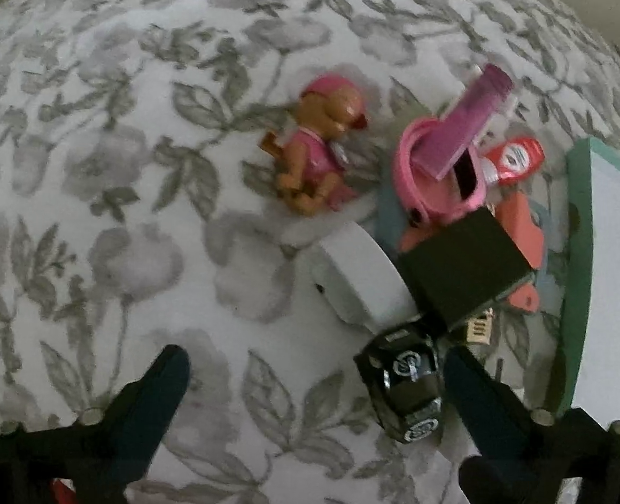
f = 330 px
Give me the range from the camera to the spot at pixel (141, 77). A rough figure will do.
20 centimeters.
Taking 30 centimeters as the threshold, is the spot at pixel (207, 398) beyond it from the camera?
Nope.
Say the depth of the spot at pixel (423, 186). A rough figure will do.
16 centimeters.
